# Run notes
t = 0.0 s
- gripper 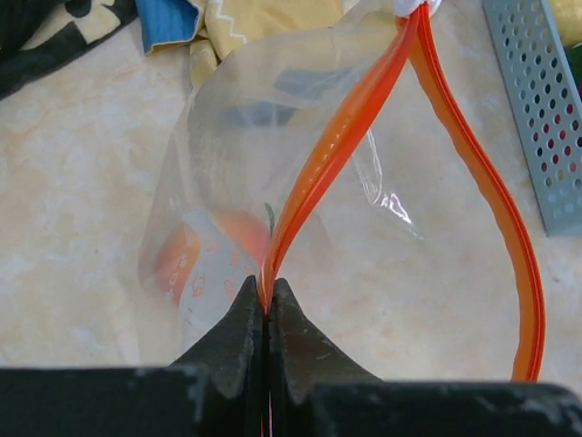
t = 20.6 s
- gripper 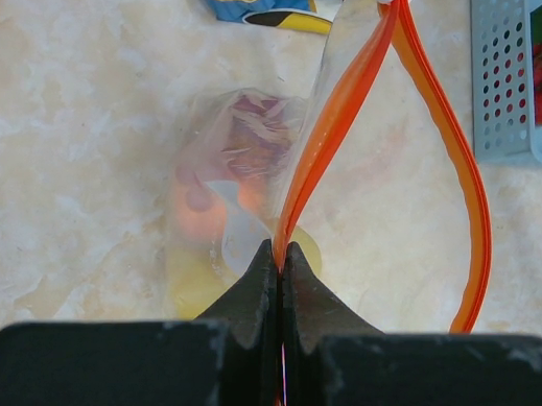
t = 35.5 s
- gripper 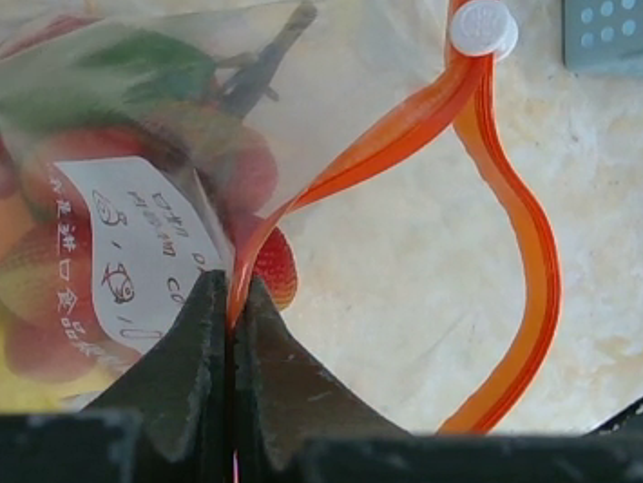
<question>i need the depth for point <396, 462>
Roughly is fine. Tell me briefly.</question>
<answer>Approximately 34 mm.</answer>
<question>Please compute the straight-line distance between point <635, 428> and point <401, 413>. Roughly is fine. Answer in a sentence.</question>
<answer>That's roughly 177 mm.</answer>
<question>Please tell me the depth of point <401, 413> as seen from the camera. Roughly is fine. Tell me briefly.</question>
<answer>Roughly 424 mm.</answer>
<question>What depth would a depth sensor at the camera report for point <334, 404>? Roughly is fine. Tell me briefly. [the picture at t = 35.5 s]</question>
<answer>Looks like 86 mm.</answer>
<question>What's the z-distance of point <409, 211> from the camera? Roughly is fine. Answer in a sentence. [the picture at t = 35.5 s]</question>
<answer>Its depth is about 420 mm.</answer>
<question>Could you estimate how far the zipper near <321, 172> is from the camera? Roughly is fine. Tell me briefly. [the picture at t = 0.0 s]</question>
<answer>About 130 mm from the camera.</answer>
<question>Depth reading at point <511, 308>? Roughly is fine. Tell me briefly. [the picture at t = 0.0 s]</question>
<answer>395 mm from the camera.</answer>
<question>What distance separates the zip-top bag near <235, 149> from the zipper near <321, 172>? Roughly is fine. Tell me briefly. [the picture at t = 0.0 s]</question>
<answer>About 275 mm, straight-line.</answer>
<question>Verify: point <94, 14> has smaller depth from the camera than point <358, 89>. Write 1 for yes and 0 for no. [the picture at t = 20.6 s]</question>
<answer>0</answer>
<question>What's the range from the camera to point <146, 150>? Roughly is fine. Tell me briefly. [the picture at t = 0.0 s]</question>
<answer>Close to 394 mm.</answer>
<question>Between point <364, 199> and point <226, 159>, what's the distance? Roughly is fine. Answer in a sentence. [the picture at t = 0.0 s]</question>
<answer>That's roughly 126 mm.</answer>
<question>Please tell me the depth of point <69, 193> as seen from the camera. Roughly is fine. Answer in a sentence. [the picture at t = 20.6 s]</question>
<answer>The depth is 336 mm.</answer>
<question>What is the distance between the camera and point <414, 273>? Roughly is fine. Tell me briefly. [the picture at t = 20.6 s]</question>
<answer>Somewhere near 408 mm.</answer>
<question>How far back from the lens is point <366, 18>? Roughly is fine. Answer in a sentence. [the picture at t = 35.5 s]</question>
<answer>I'd estimate 393 mm.</answer>
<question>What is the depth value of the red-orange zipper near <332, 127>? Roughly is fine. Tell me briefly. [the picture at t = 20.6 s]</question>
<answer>Roughly 131 mm.</answer>
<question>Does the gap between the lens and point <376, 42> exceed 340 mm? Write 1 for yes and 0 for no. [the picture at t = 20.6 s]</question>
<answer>0</answer>
